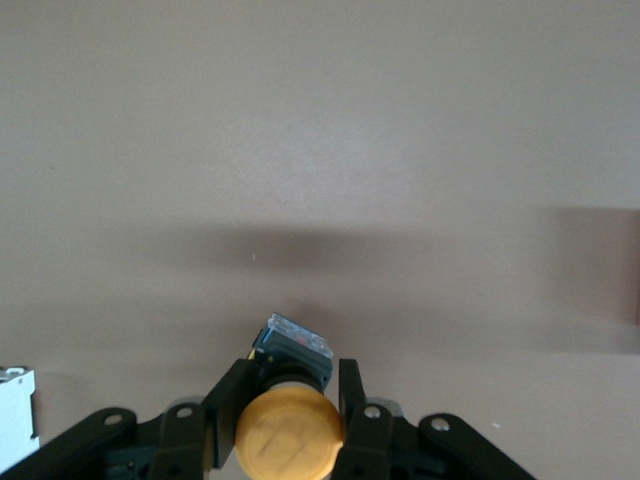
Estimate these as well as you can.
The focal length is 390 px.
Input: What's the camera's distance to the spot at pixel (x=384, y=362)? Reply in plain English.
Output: About 29cm from the camera.
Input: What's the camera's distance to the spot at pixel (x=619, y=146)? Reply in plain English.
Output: About 28cm from the camera.
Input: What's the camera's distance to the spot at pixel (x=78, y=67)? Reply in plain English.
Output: About 26cm from the camera.
